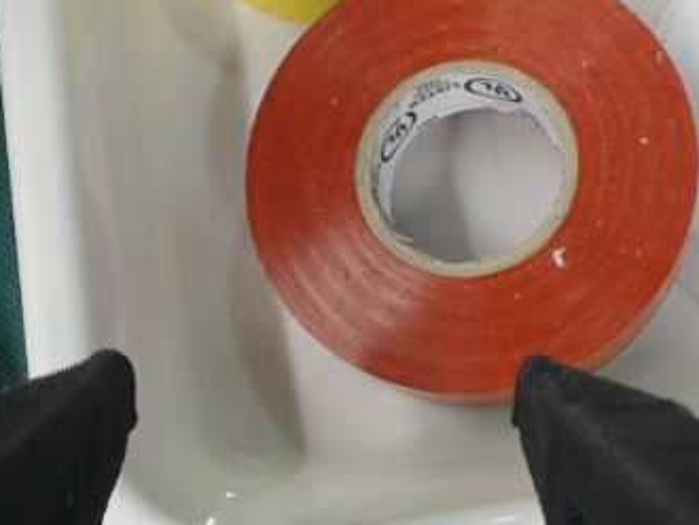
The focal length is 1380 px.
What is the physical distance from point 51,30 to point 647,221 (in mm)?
97

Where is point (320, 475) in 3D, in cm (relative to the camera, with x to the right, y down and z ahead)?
(-0.5, 3.7, 23.6)

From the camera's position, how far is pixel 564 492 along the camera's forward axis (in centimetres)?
13.5

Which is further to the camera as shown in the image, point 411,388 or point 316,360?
point 316,360

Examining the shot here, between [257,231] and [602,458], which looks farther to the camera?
[257,231]

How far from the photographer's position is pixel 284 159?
23.2 cm

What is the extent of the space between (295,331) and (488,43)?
0.06 metres

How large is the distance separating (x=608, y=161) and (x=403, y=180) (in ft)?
0.14

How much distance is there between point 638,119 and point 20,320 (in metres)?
0.11

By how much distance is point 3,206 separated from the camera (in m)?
0.25

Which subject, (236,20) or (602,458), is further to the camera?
(236,20)

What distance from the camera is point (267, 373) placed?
9.52 inches

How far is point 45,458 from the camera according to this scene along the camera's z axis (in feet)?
0.40

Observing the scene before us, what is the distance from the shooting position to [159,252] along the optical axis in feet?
0.80

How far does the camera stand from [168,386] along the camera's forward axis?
0.23 m

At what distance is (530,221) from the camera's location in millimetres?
253

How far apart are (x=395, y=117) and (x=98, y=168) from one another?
0.168ft

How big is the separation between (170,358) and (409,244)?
0.05 meters

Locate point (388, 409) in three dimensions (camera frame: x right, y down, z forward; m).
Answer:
(0.007, 0.026, 0.241)

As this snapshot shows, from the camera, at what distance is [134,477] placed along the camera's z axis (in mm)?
197

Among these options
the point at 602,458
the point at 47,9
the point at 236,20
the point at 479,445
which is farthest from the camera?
the point at 236,20

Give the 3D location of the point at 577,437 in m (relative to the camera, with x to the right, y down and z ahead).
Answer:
(0.021, 0.016, 0.129)

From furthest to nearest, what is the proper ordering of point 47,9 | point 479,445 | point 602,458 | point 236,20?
point 236,20 → point 479,445 → point 47,9 → point 602,458
